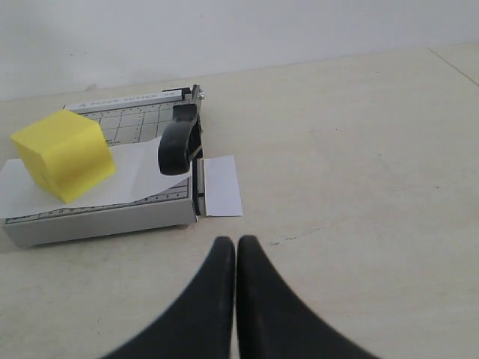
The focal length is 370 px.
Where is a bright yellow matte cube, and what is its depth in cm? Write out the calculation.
Position in the image: (63, 151)
Endpoints: (47, 116), (85, 192)
Size in the image = √((85 − 47)² + (192 − 116)²) = 85 px
True size ≈ 8.5 cm
Depth = focal length × true size ÷ size in the image = 370 × 8.5 ÷ 85 = 37.0 cm
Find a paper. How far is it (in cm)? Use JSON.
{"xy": [138, 179], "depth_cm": 37.7}
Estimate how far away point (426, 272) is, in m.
0.300
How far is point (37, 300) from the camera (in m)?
0.321
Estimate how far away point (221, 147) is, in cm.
47.3
